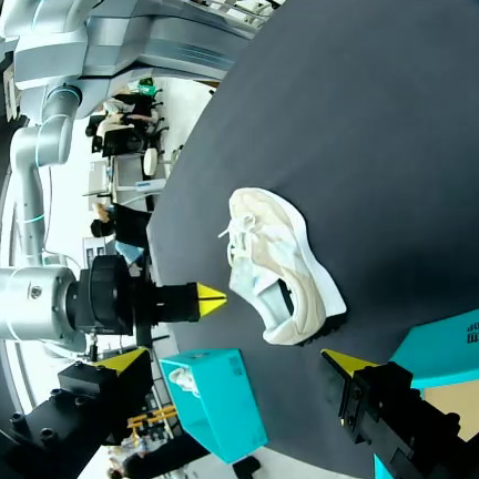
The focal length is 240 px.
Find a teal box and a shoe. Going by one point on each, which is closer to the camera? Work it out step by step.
Teal box: pixel (221, 417), depth ≈ 48.5 cm
Shoe: pixel (277, 275), depth ≈ 30.3 cm
Compare the depths: 30.3 < 48.5
Answer: shoe
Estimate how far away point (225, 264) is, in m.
0.578
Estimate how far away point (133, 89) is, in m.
3.265
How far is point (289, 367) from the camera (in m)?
0.429
